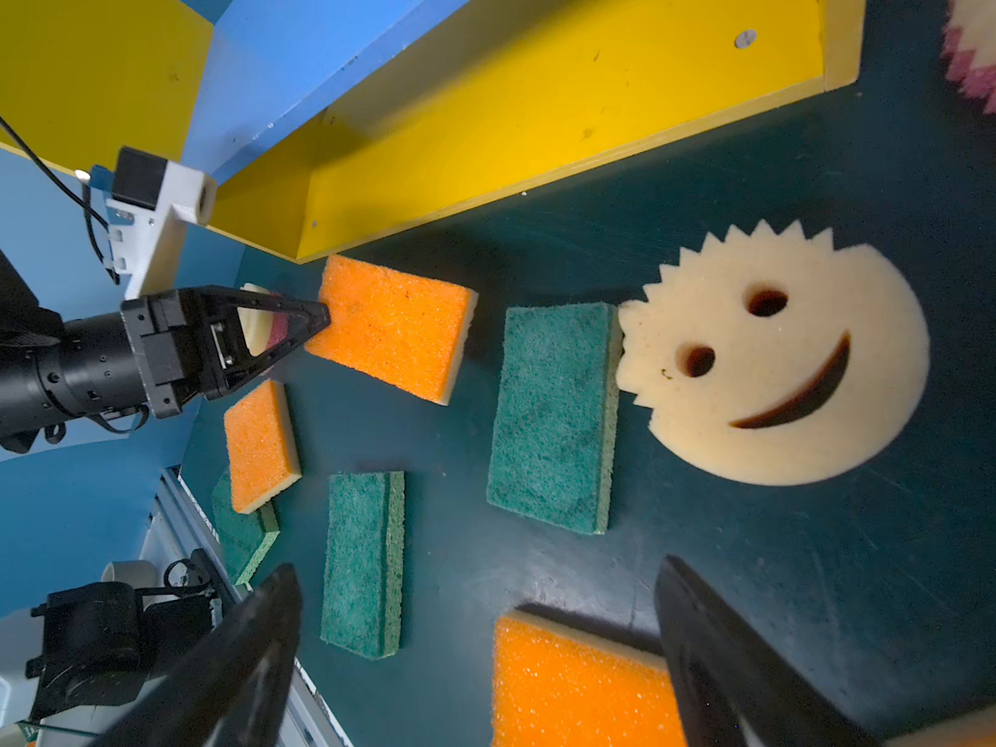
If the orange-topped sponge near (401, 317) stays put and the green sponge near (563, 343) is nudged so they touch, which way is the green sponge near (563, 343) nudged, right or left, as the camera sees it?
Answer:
left
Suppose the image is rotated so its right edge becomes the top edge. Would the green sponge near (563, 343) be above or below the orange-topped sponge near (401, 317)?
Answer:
above
